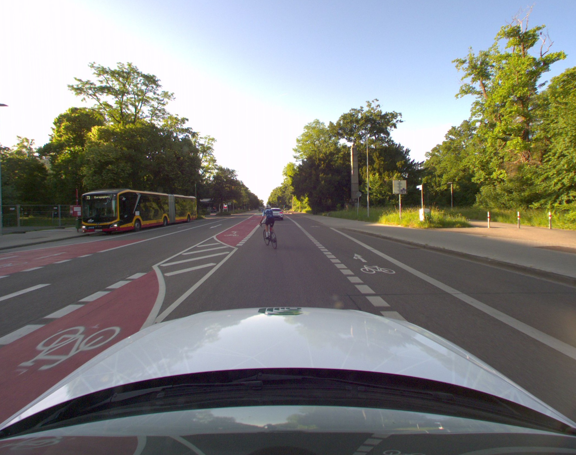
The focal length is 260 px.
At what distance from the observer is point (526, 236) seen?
11928 millimetres

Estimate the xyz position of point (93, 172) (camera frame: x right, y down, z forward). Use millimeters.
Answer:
(-23640, -6512, 30514)

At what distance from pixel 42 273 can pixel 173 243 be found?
5.27 metres

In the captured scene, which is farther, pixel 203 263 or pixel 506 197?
pixel 506 197

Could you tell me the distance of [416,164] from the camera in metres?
44.4

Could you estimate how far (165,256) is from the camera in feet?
27.4

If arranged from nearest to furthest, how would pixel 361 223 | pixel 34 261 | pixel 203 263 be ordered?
pixel 203 263, pixel 34 261, pixel 361 223

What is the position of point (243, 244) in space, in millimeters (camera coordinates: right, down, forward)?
(-1889, 683, 11096)

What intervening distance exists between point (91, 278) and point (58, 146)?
44.1 metres

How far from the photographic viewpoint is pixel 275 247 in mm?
10325

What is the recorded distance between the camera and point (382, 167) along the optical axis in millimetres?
42381

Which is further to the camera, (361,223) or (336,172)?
(336,172)

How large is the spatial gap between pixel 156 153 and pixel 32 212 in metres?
67.2

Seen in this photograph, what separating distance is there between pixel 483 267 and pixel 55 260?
12641 millimetres

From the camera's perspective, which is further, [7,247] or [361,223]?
[361,223]

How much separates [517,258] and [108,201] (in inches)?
831

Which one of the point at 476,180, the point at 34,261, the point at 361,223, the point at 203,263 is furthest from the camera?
the point at 476,180

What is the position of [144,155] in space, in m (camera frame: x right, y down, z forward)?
(-18.78, -9.19, 33.03)

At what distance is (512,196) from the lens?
27.5m

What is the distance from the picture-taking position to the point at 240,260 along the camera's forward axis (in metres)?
7.79

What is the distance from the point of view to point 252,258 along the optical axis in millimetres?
8248

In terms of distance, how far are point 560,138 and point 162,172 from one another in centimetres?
4308

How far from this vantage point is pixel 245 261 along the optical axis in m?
7.81
